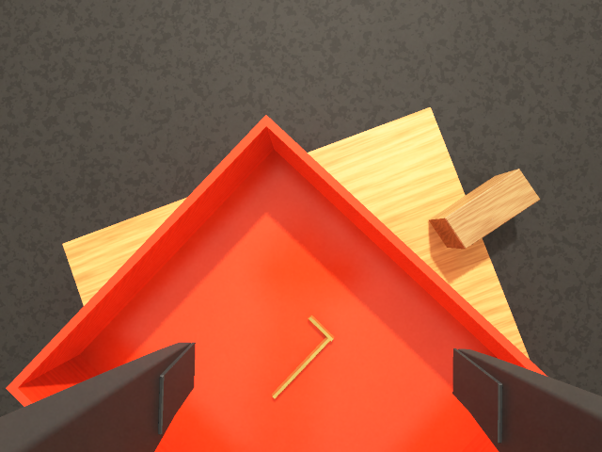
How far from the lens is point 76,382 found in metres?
0.184

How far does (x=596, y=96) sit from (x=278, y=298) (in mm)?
295

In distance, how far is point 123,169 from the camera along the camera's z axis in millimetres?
210

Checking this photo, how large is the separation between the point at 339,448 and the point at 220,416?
9.2 cm

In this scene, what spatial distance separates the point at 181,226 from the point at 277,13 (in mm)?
184

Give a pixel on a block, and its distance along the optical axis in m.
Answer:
[483, 209], 0.182 m

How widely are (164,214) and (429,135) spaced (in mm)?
216

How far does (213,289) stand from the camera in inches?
7.99

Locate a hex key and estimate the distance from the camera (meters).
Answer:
(308, 358), 0.197 meters

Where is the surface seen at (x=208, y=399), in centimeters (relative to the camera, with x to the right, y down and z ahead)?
(-7.0, 13.1, 20.1)

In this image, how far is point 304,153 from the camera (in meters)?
0.161

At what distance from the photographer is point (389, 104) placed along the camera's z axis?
0.210 m

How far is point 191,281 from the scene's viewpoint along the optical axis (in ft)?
0.667

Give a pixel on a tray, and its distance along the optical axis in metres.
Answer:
(260,306), 0.203 metres

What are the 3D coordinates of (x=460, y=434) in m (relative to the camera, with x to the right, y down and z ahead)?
(0.119, 0.156, 0.199)

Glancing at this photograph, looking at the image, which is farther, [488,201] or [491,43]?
[491,43]

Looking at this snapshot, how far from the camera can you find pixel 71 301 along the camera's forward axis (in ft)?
0.678

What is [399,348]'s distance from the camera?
0.660 feet
